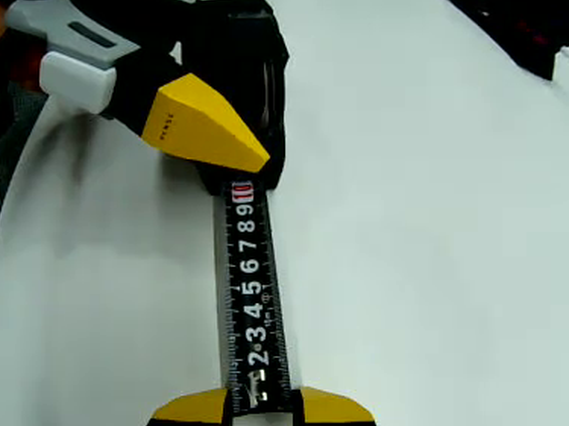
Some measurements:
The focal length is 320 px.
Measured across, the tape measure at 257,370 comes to 0.9 inches.
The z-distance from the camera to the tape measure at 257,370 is 4.4 inches.
